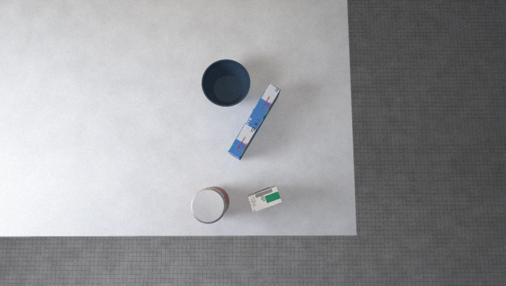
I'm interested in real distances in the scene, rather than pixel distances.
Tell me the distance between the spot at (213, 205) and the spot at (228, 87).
0.31 m
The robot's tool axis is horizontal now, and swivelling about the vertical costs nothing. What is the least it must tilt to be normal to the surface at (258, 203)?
90 degrees
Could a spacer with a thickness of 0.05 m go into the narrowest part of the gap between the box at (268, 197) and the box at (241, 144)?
Yes
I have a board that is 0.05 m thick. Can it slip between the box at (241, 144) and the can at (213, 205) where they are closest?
Yes
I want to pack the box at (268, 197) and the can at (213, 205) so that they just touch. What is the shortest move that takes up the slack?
0.05 m
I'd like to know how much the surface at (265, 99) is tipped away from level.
0 degrees
